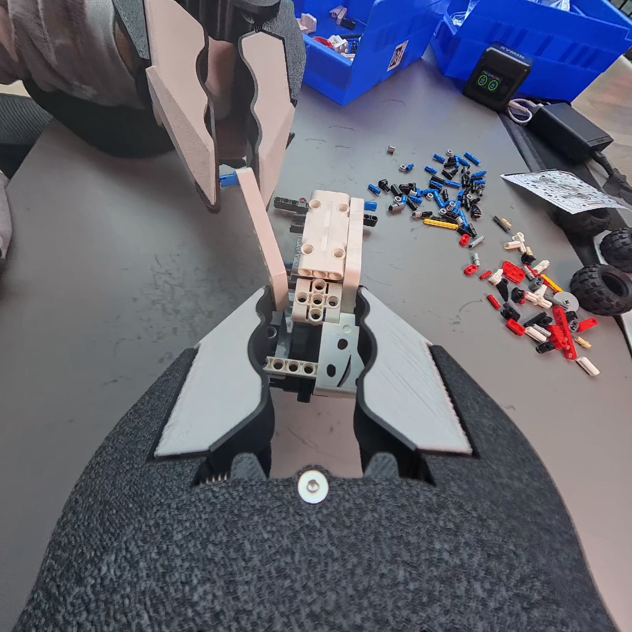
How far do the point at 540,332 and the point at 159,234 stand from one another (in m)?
0.35

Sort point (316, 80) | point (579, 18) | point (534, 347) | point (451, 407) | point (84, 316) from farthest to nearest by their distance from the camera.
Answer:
point (579, 18), point (316, 80), point (534, 347), point (84, 316), point (451, 407)

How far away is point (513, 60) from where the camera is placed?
0.39 metres

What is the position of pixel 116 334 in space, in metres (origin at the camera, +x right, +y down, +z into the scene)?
(-0.142, 0.013, 0.189)

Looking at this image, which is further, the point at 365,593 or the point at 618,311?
the point at 618,311

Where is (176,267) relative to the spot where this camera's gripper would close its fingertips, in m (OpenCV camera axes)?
(-0.115, -0.026, 0.067)

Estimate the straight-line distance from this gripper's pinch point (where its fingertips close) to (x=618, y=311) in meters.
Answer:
0.31

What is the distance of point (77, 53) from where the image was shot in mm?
201

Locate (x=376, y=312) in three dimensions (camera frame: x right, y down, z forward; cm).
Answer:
(2.6, -0.2, 11.2)

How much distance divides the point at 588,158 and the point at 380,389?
0.59 meters

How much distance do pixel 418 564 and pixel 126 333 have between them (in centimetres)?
21.5

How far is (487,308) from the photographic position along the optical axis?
0.842 ft

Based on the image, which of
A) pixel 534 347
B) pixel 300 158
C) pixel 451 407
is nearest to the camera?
pixel 451 407

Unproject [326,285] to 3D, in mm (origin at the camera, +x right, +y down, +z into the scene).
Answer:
(6, -16, 141)

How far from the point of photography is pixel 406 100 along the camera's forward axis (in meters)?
0.40

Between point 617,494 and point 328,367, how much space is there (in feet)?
0.84

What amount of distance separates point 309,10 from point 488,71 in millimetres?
312

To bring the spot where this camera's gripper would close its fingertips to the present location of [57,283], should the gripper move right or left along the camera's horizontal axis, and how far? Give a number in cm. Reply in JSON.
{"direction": "left", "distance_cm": 19.2}

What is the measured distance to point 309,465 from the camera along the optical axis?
172 millimetres

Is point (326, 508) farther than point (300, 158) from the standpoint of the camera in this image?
No

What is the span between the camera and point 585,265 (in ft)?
1.01

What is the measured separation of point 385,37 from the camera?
330 mm

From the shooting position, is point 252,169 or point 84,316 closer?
point 252,169

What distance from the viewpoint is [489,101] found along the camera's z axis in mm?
429

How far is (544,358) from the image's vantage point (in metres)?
0.24

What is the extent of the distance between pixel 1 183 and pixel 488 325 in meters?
0.44

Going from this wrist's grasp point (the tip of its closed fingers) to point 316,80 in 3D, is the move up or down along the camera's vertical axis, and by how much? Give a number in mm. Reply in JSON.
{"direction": "up", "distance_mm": 302}
